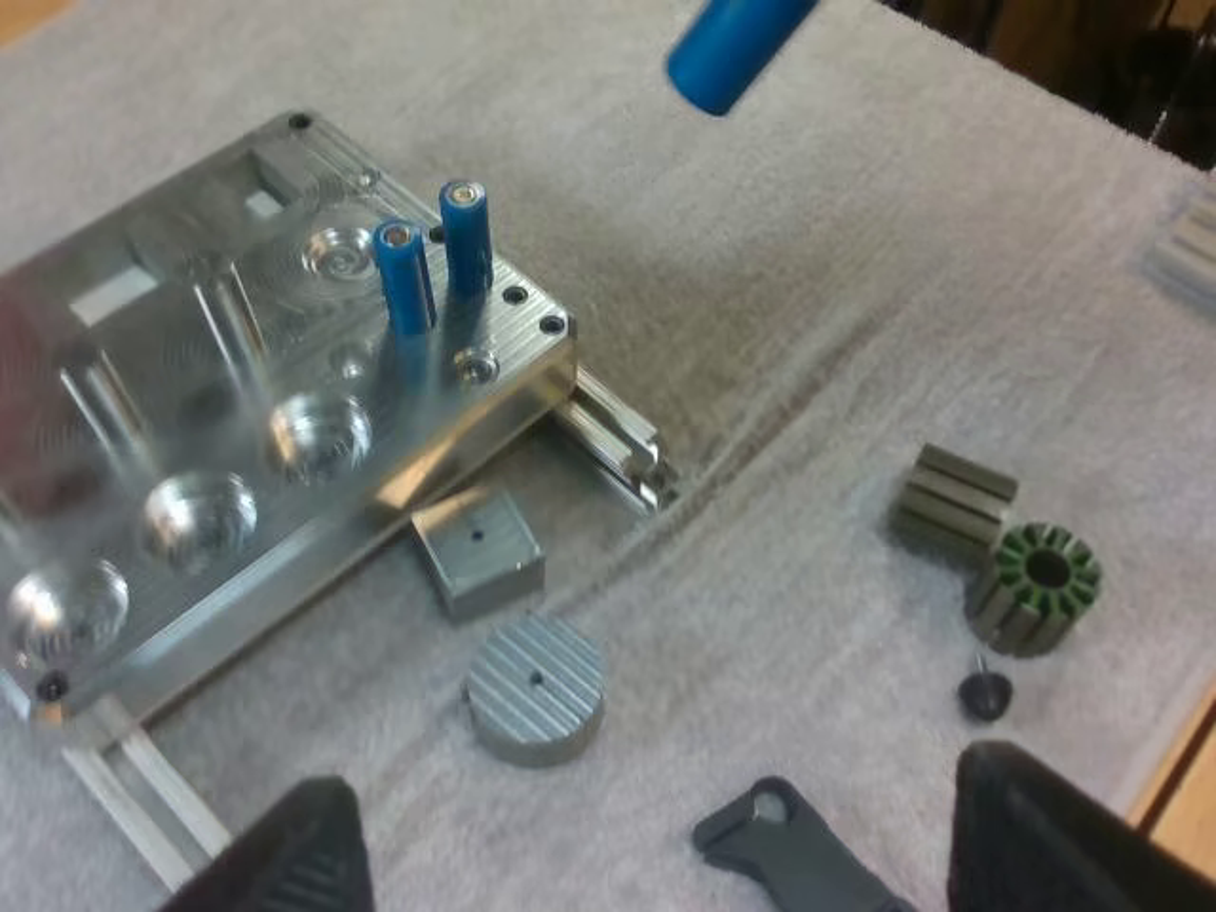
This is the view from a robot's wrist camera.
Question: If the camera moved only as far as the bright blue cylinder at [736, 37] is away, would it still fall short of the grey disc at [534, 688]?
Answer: yes

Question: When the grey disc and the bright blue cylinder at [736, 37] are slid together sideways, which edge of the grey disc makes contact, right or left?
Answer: right

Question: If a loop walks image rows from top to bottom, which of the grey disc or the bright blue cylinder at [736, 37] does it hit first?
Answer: the bright blue cylinder

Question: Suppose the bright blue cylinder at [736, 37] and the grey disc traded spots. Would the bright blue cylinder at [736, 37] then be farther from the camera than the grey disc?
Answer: yes

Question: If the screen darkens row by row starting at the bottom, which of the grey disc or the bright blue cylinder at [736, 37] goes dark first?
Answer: the grey disc

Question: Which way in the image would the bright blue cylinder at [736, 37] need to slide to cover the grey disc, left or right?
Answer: left

